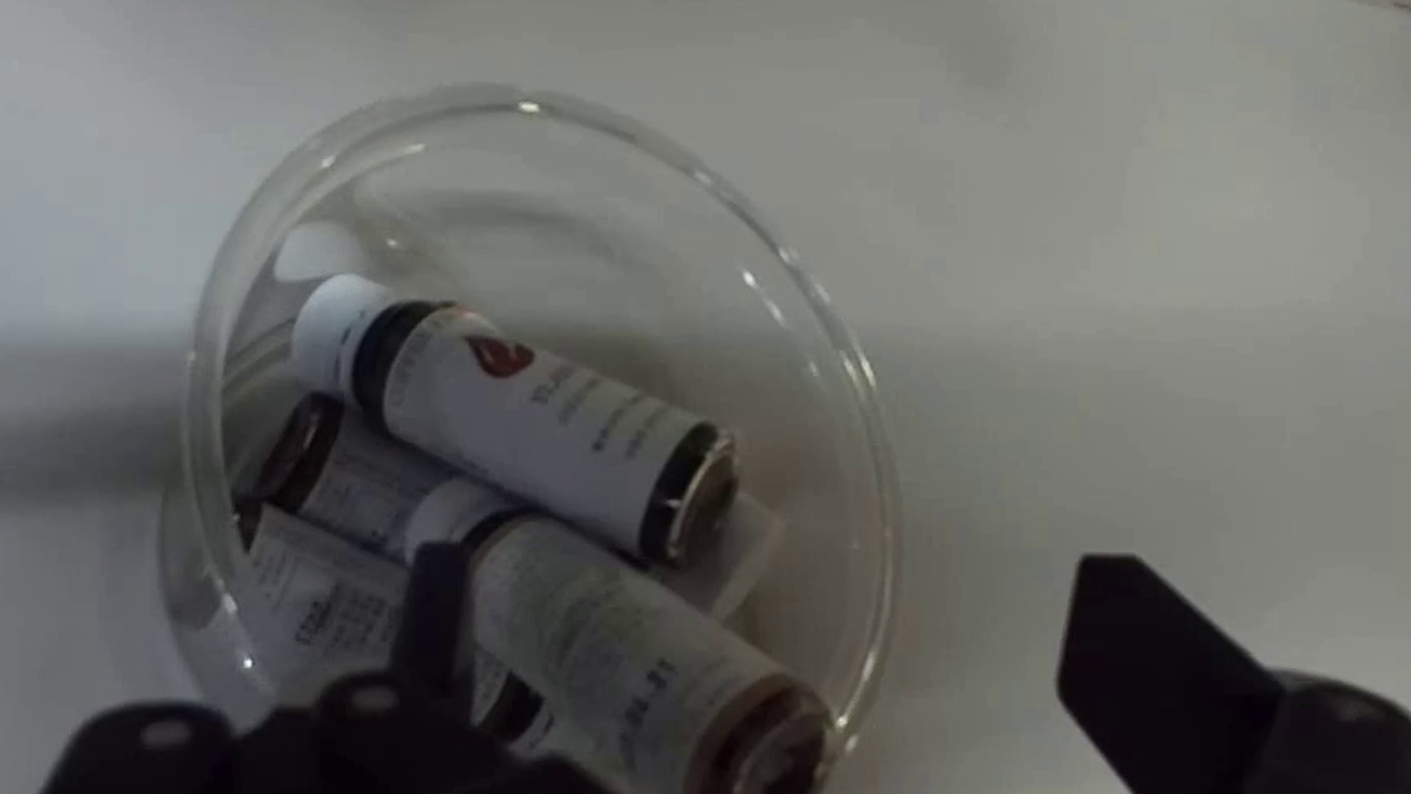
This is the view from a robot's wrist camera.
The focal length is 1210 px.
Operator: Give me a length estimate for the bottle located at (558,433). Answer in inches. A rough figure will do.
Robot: Around 3 inches, longest side.
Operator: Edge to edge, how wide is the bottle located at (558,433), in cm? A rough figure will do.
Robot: The bottle located at (558,433): about 2 centimeters.
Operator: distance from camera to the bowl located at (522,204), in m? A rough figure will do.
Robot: Depth: 0.28 meters.
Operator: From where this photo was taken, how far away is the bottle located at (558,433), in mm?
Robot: It's 191 millimeters away.
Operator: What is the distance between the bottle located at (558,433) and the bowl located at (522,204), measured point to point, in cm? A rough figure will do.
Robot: About 10 centimeters.
